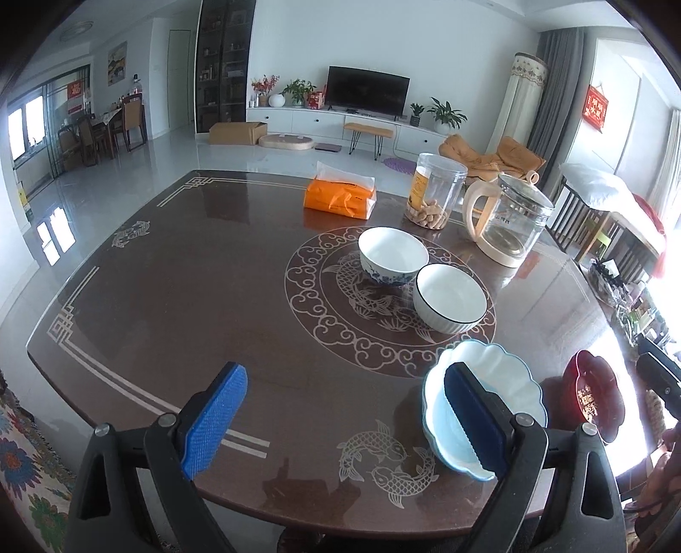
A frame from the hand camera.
Operator: If you stretched a string from the scalloped bowl at x=507, y=383 straight to the blue-patterned white bowl at x=393, y=255, how long would it be in millimeters? Digits only.
Robot: 267
Operator: The scalloped bowl at x=507, y=383 — depth in millimeters? Digits only.
Robot: 286
Operator: what is distance of the table at x=192, y=298 to the camera
[millimeters] Digits only.
Robot: 343
Operator: Find the distance between the blue-patterned white bowl at x=393, y=255 and the camera. [millimeters] Digits only.
Robot: 425
Operator: What depth does the camera see pixel x=459, y=376 at in millimeters? Digits only.
Robot: 95
Operator: From the viewpoint of this shot, is pixel x=519, y=389 under 200 mm away? Return a boolean.
Robot: False
